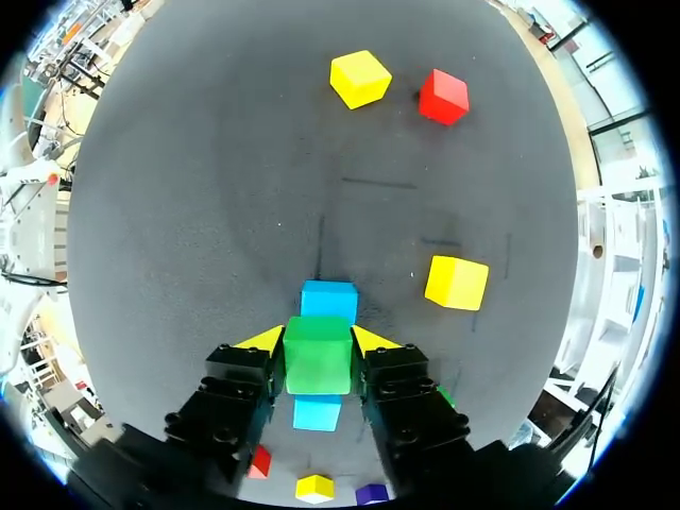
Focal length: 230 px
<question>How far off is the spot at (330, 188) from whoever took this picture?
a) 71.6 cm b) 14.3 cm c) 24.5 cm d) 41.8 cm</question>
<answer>b</answer>
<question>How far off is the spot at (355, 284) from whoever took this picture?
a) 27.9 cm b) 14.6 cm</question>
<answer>b</answer>
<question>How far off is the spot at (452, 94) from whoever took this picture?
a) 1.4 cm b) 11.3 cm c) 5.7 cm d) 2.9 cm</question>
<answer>b</answer>
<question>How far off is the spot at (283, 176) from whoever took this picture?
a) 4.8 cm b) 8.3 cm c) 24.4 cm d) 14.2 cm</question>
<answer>d</answer>
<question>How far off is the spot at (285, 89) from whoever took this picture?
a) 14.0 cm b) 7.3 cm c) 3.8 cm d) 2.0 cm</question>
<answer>a</answer>
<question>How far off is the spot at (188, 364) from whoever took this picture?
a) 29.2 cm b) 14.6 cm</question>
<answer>b</answer>
